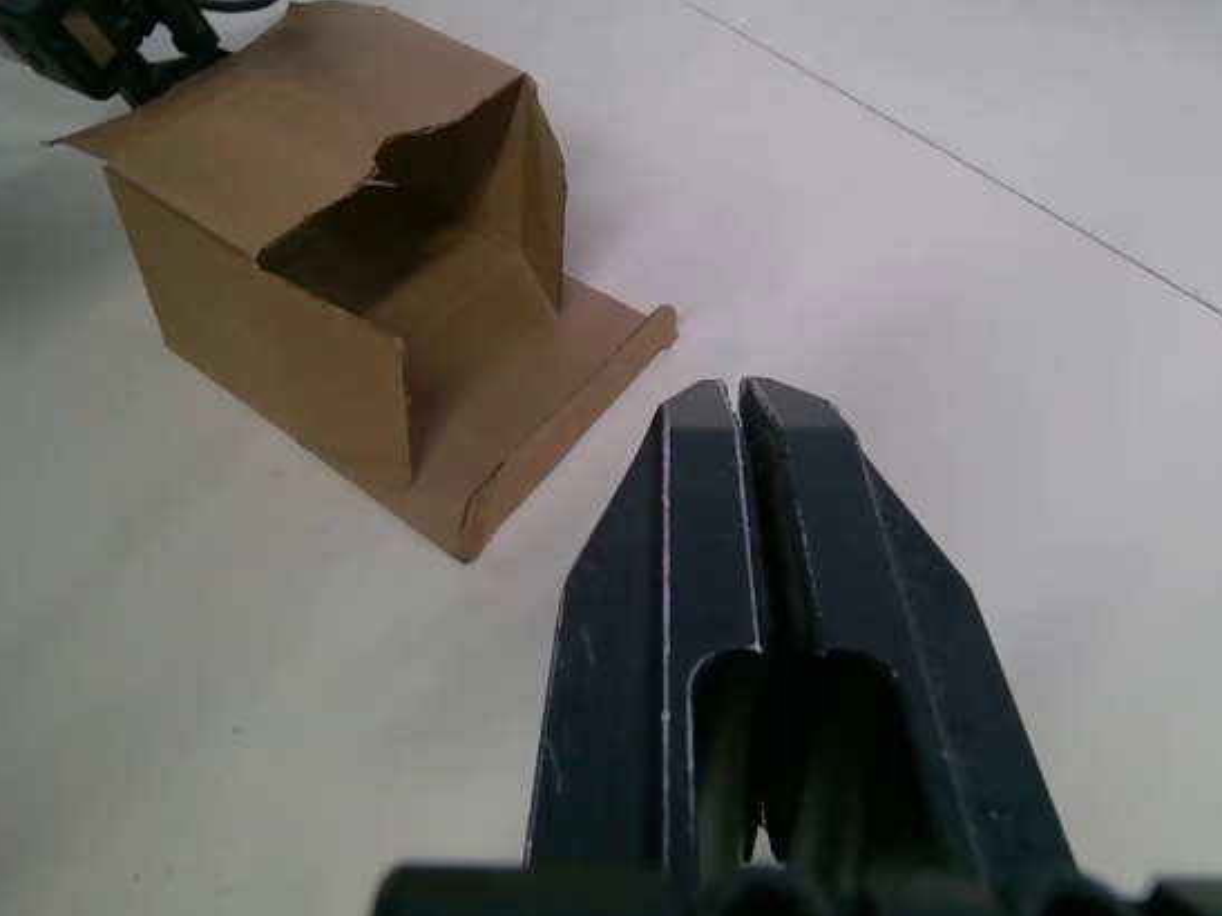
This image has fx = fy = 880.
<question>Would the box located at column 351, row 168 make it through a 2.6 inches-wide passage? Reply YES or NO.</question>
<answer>NO.</answer>
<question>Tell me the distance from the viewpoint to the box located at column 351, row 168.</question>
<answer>Approx. 9.2 inches.</answer>
